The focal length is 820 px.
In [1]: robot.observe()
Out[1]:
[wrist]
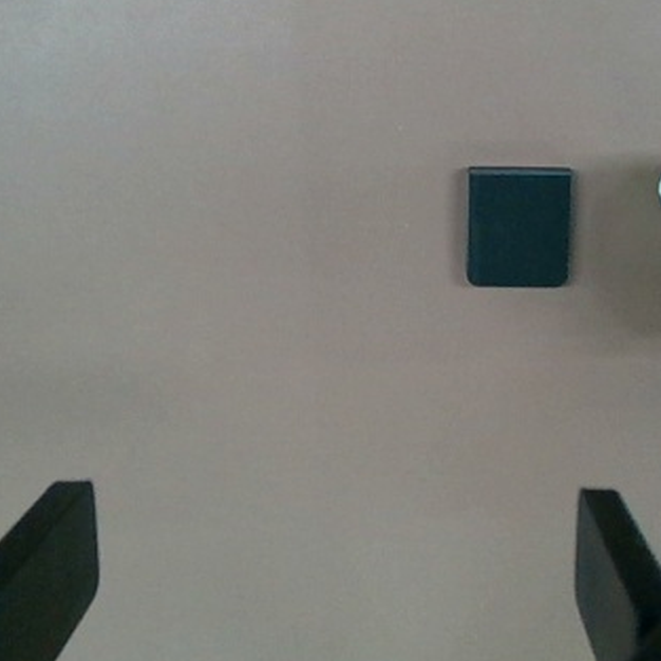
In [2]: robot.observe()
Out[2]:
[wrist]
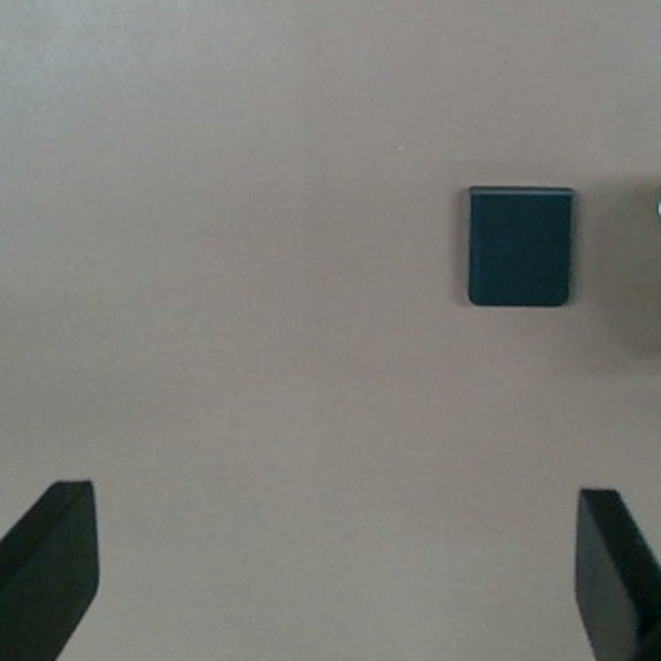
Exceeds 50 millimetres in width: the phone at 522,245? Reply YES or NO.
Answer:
YES.
